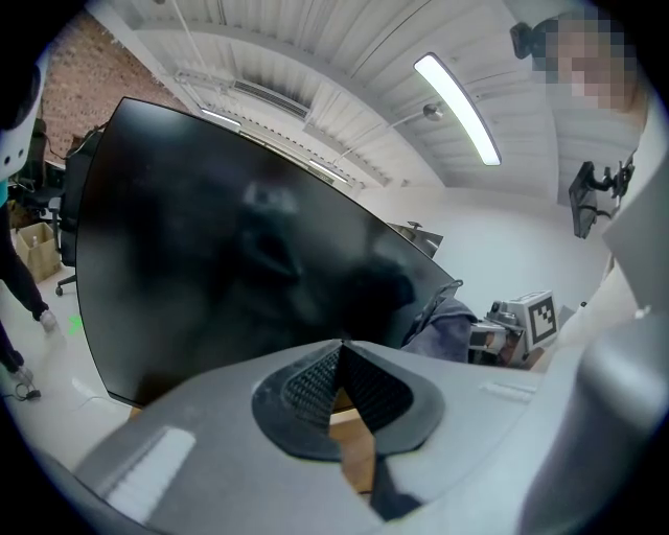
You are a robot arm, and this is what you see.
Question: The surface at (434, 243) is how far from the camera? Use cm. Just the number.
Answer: 180.4

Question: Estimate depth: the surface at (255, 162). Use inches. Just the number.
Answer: 4.3

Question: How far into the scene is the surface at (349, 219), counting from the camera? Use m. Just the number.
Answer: 0.164

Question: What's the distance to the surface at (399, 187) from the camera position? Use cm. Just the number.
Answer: 336.2

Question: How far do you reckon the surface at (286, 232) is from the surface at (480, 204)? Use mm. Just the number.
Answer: 2773

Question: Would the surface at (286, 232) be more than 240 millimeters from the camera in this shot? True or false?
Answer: false

